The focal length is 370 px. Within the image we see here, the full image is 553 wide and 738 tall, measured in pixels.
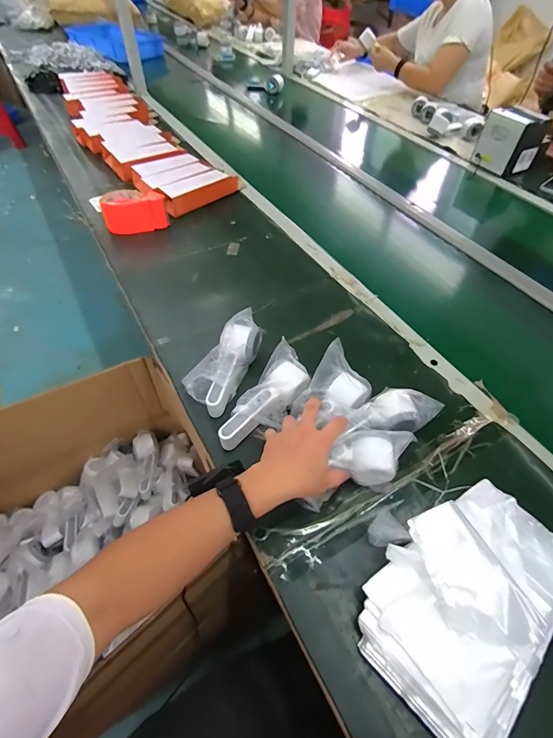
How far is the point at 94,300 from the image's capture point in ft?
6.008

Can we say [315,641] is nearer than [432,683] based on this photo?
No

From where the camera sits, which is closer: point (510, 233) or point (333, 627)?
point (333, 627)

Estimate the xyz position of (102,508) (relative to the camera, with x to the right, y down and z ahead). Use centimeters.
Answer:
(-38.8, 31.1, 83.7)

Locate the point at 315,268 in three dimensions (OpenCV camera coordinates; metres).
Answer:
(0.087, -0.221, 0.820)

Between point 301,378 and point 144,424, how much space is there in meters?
0.528

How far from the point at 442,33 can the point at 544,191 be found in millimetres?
933

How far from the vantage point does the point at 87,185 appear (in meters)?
1.025

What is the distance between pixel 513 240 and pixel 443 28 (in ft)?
2.903

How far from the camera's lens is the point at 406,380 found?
2.085 feet

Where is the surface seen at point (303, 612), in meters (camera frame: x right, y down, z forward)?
(0.030, 0.278, 0.428)

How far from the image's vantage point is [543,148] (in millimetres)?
1115

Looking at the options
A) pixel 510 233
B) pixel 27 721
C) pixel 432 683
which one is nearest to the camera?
pixel 27 721

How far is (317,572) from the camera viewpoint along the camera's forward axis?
45.2 centimetres

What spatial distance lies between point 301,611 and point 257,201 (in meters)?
0.956

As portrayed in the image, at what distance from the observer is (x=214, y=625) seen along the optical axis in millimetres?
698

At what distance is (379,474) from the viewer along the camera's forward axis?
492 mm

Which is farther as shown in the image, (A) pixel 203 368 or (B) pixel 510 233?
(B) pixel 510 233

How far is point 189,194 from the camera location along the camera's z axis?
3.039 feet

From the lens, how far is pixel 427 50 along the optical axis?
1549 mm

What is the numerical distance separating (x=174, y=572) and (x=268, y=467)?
0.142 meters

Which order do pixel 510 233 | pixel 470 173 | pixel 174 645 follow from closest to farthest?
pixel 174 645 < pixel 470 173 < pixel 510 233

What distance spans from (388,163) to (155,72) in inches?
49.92
